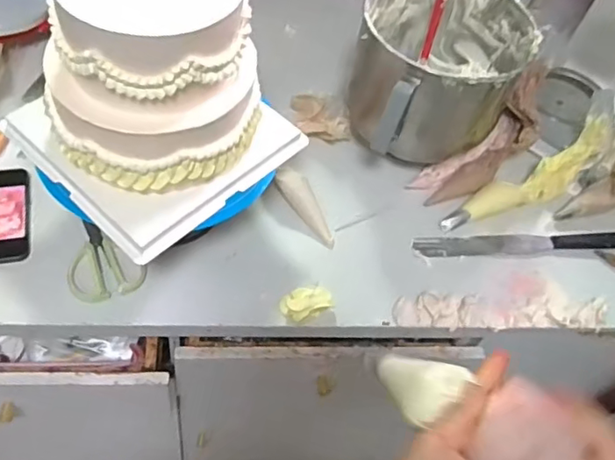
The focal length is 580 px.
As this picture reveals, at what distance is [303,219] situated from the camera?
31.54 inches

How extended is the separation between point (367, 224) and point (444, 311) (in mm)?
167

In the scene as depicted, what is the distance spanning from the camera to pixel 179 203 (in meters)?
0.639

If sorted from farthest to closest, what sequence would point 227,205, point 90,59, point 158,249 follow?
1. point 227,205
2. point 158,249
3. point 90,59

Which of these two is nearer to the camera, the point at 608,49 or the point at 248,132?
the point at 248,132

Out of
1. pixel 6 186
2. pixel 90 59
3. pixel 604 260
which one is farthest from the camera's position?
pixel 604 260

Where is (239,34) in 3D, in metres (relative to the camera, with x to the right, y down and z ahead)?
(-0.067, -0.190, 0.560)

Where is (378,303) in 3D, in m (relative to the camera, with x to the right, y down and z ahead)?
(0.090, 0.095, 0.763)

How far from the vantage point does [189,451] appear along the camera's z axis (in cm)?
133.7

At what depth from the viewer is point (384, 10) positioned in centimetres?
85.4

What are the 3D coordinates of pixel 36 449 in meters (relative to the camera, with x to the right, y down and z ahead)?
(-0.661, 0.537, 1.358)

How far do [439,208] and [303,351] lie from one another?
298 mm

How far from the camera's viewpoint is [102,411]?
1.398 m

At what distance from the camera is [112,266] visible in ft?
2.371

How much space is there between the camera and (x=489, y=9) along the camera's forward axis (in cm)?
86.2

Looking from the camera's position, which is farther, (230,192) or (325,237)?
(325,237)

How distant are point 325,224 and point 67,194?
13.54 inches

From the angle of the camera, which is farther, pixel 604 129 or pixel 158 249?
pixel 604 129

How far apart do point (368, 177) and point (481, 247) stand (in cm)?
19.1

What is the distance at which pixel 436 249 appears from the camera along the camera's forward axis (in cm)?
82.7

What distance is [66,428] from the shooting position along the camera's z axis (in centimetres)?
137.7

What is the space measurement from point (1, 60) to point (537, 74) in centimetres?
82.0

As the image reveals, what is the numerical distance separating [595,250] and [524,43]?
12.24 inches
